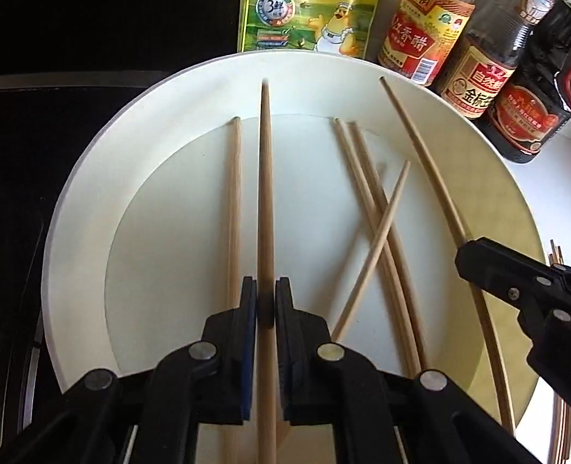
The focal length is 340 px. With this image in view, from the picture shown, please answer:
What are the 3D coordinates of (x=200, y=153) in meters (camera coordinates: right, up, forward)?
(-0.060, 0.055, 0.225)

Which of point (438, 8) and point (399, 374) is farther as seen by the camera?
point (438, 8)

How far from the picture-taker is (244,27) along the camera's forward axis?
275 mm

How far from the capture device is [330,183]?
0.763 ft

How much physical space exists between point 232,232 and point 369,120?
143 millimetres

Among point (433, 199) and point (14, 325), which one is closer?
point (14, 325)

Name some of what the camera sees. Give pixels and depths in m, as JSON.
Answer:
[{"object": "bowl", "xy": [76, 187], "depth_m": 0.144}]

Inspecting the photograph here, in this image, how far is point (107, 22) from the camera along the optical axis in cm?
21.6

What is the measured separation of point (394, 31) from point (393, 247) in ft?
0.656

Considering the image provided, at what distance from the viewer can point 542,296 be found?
0.098 m

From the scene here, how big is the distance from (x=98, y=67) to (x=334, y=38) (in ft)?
0.773

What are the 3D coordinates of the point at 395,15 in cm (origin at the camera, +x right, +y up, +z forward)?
(10.6, 19.7, 24.9)

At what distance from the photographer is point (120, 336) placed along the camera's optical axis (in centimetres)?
16.8

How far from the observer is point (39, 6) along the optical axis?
7.32 inches

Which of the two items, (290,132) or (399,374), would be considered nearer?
(399,374)

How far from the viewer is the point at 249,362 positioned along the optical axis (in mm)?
84

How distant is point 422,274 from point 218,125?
0.182 m

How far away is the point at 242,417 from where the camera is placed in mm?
69
